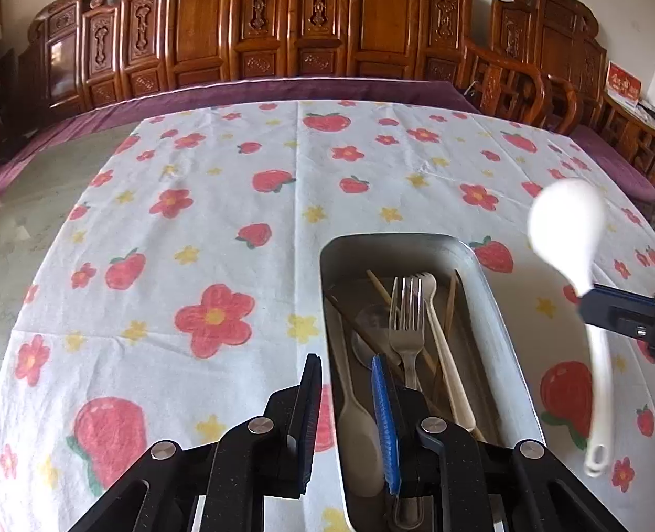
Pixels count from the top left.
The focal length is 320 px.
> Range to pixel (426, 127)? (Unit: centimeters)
Close to 51.1 centimeters.
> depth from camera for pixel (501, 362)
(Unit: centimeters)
19.1 centimeters, roughly.
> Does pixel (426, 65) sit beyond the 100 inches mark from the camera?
no
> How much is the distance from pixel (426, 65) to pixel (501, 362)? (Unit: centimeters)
Approximately 123.2 centimeters.
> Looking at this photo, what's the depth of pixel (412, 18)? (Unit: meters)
Roughly 0.928 meters.
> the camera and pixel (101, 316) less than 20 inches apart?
yes
